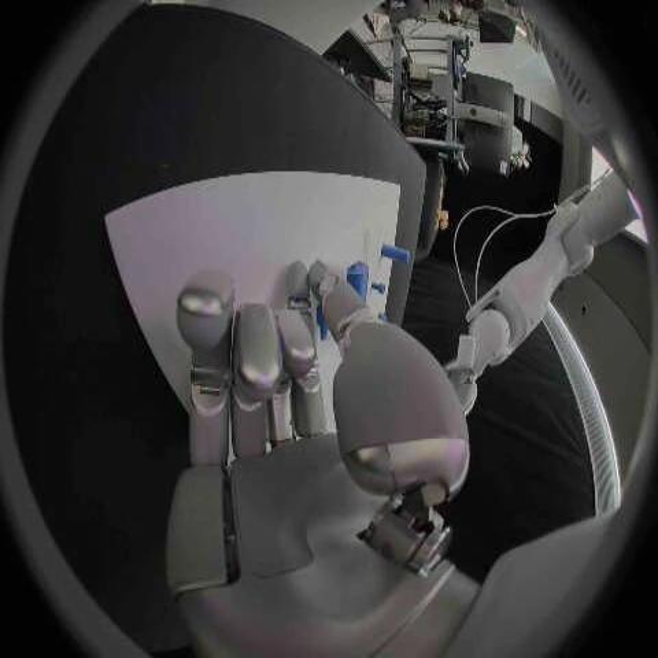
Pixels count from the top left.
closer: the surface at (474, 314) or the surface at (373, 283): The surface at (373, 283).
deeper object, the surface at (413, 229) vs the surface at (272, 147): The surface at (413, 229).
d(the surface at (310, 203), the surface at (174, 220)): 95 millimeters.
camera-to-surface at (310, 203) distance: 128 millimeters.
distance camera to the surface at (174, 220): 64 millimeters.
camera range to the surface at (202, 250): 79 millimeters.
